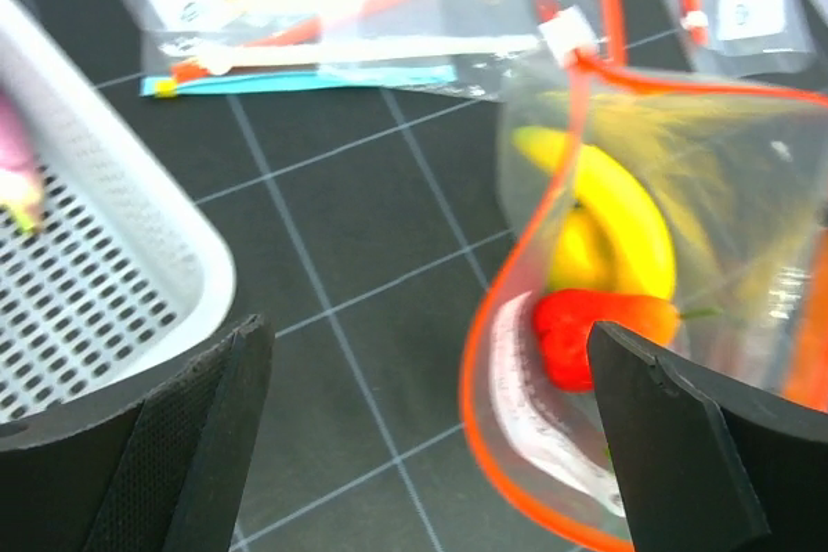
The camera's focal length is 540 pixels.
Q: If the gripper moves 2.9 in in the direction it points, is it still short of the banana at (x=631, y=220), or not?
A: Yes.
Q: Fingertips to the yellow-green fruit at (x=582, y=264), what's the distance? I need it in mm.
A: ~219 mm.
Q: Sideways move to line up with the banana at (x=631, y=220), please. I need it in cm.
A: 12 cm to the right.
